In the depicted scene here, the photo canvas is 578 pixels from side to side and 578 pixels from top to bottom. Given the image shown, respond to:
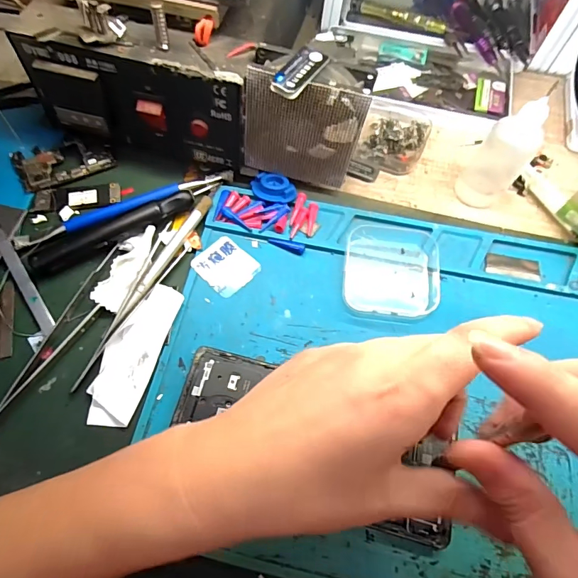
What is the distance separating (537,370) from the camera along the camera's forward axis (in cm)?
12.8

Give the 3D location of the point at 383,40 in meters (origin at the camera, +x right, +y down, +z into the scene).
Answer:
(0.090, -0.243, 0.425)

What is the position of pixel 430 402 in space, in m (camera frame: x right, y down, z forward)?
(0.053, 0.044, 0.157)

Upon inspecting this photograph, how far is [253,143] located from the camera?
1.021 ft

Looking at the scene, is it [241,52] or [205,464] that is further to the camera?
[241,52]

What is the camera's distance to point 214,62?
0.861 ft

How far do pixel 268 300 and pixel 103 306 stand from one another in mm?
111

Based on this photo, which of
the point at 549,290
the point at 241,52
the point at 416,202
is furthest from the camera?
the point at 416,202

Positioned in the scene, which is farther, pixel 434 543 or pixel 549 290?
pixel 549 290

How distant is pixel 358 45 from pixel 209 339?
0.34 metres

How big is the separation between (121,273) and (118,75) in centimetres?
13.0

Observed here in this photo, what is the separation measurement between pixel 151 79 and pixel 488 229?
26.4cm

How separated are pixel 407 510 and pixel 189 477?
91 mm

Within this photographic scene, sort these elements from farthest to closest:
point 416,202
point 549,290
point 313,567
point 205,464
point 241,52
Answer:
point 416,202 > point 549,290 > point 241,52 > point 313,567 > point 205,464

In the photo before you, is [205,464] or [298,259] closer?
[205,464]

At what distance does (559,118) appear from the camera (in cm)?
39.5

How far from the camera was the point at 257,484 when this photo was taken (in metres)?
0.15

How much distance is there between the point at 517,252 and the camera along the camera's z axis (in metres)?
0.32

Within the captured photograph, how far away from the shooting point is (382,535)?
0.722 feet

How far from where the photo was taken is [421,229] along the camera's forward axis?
31.6cm

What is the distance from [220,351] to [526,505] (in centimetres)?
17.2

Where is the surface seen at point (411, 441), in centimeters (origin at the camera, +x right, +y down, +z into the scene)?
(4.6, 5.8, 15.5)

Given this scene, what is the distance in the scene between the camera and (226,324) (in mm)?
269
